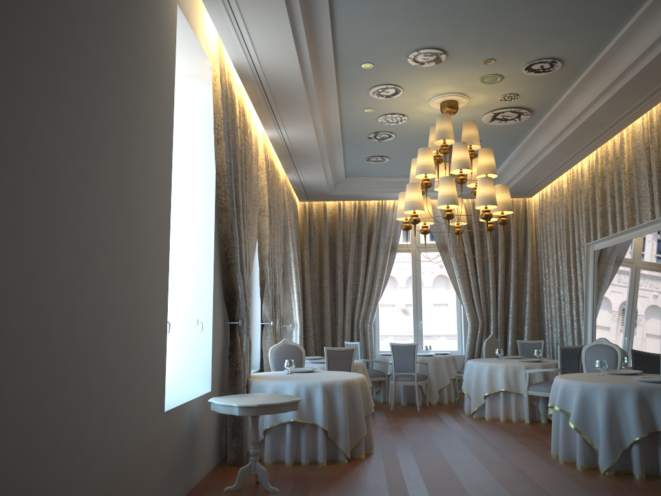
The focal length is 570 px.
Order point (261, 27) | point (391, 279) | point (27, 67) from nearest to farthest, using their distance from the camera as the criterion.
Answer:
point (27, 67)
point (261, 27)
point (391, 279)

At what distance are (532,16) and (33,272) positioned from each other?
4942mm

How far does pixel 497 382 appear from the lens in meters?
8.50

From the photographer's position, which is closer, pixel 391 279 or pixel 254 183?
pixel 254 183

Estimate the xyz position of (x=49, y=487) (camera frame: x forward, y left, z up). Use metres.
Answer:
(2.70, 1.33, -1.13)

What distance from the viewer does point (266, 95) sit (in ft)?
22.0

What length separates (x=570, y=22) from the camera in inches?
220

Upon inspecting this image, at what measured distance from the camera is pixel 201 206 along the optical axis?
592 cm

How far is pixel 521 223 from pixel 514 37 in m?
6.97

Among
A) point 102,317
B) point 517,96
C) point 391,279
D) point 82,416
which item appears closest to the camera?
point 82,416

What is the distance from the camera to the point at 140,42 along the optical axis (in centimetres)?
392

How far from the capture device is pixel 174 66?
4658 millimetres

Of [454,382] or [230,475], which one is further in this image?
[454,382]

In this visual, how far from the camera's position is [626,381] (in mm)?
5654

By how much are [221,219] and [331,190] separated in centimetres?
578

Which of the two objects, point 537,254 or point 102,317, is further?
point 537,254

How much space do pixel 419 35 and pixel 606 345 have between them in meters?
4.40

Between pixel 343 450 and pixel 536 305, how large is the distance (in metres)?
7.52

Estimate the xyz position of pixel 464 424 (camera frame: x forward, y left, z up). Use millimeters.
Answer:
(8102, -1896, -2499)

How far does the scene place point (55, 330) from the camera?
277 cm

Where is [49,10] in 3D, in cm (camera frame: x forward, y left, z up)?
(276, 136, 114)

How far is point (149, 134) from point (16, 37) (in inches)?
62.6

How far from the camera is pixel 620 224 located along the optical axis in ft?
27.1
